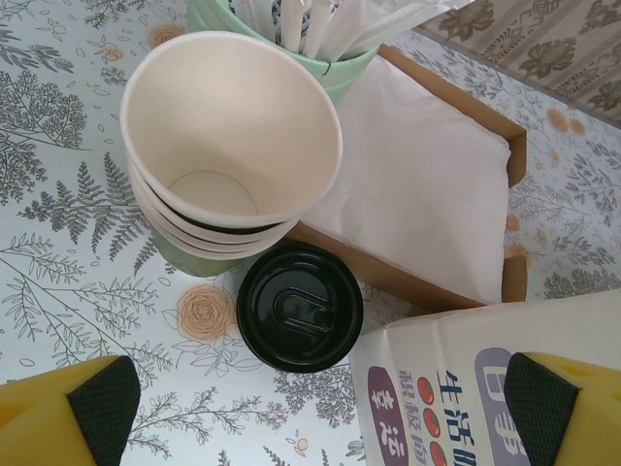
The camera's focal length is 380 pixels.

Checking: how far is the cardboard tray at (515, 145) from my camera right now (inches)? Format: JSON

{"value_in": 15.4}

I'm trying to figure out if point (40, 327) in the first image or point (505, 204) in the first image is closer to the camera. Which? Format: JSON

{"value": "point (40, 327) in the first image"}

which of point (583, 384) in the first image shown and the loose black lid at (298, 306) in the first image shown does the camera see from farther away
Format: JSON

{"value": "loose black lid at (298, 306) in the first image shown"}

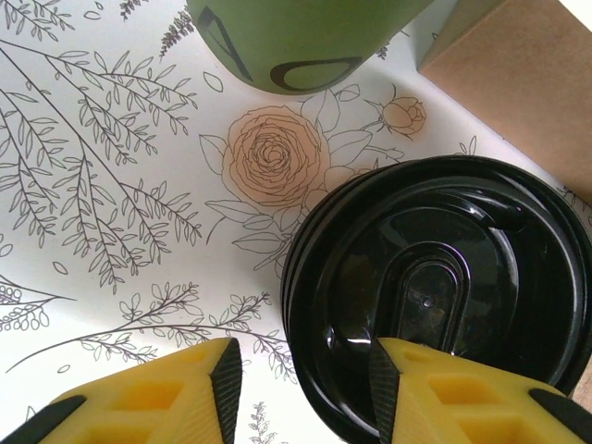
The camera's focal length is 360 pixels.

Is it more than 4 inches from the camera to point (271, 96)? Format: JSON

{"value": true}

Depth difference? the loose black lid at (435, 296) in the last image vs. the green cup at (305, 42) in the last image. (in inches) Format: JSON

{"value_in": 1.2}

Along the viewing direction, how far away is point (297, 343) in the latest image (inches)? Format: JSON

{"value_in": 3.7}

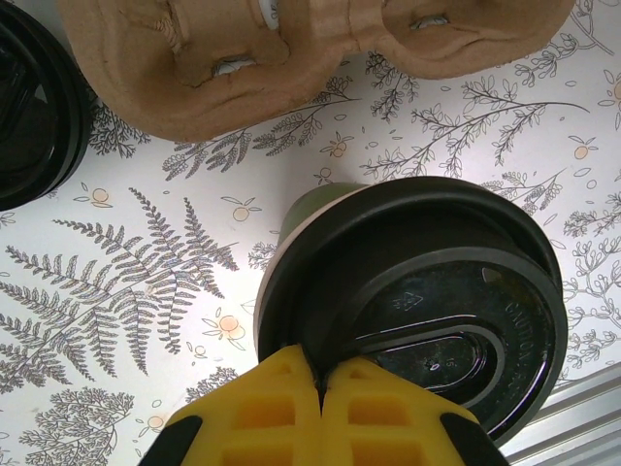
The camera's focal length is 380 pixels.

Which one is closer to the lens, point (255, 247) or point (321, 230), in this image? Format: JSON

{"value": "point (321, 230)"}

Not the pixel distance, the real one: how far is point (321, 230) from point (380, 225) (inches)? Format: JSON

{"value_in": 0.6}

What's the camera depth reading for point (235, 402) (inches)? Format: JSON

{"value_in": 2.7}

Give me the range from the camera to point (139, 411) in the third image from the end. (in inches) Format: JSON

{"value_in": 9.4}

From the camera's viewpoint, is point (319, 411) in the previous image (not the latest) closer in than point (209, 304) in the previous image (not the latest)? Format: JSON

{"value": true}

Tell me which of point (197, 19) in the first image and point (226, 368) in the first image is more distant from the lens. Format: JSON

{"value": "point (226, 368) in the first image"}

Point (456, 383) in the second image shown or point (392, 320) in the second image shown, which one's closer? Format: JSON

{"value": "point (456, 383) in the second image shown"}

